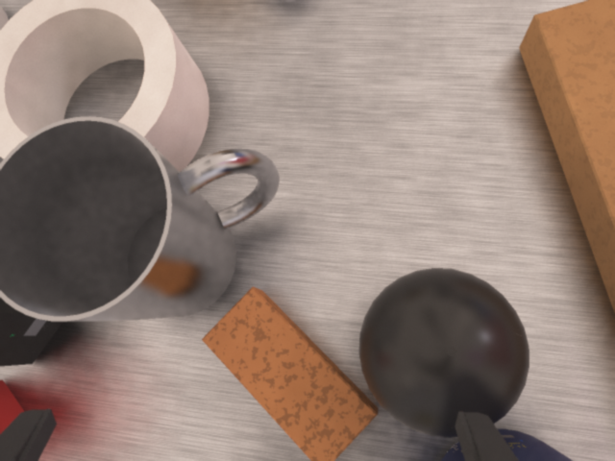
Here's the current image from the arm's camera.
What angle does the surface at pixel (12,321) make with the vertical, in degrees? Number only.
0

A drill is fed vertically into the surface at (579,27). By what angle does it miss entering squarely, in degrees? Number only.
0

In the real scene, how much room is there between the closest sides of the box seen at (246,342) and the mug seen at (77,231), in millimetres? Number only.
13

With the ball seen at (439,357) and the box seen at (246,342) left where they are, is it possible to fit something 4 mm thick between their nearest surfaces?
Yep

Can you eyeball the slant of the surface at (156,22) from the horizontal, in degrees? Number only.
0

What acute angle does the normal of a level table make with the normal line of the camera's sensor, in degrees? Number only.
15

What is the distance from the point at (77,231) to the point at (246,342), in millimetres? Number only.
95

